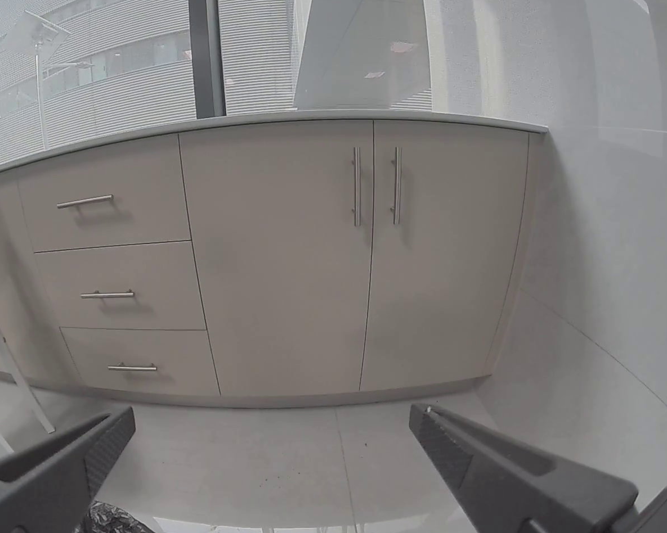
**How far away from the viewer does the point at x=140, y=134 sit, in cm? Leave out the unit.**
45.0

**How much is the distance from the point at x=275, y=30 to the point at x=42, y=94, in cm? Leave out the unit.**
98.9

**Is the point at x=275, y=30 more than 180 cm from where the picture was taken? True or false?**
false

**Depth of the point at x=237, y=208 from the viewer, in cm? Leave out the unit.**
54.4

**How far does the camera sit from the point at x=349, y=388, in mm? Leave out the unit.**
762

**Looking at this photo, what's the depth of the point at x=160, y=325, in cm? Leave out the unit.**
61.0

